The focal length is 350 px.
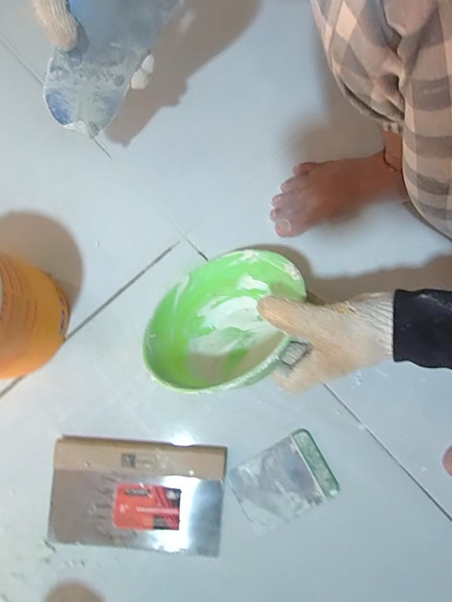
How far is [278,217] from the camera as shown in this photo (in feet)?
1.484

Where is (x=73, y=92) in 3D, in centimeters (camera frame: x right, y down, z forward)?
(-15.6, -21.3, 35.9)

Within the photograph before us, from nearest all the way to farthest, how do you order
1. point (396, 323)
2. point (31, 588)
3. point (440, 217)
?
point (396, 323) < point (440, 217) < point (31, 588)

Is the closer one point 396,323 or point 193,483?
point 396,323

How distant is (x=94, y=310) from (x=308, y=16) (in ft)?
1.669

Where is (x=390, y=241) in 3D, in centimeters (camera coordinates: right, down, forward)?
(21.4, -7.8, 45.7)

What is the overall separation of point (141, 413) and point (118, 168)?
331 millimetres

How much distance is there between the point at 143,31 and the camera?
349mm

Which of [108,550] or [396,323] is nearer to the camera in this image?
[396,323]

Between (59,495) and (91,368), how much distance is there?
0.145 metres

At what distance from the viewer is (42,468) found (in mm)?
411

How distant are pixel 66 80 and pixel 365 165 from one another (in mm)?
344

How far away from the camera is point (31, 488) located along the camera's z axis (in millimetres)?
409

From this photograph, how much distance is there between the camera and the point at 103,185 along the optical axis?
488mm

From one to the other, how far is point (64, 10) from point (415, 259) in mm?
455

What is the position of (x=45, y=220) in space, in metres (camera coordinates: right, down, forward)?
(-0.241, -0.108, 0.472)

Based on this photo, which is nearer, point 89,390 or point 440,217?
point 440,217

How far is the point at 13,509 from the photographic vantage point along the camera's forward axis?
1.337ft

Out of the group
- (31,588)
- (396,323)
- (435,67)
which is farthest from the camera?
(31,588)

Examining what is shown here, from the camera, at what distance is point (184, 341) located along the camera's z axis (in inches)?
15.33

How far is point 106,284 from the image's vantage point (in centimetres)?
45.8

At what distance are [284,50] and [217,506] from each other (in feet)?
2.018

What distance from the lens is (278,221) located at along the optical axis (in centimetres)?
45.4
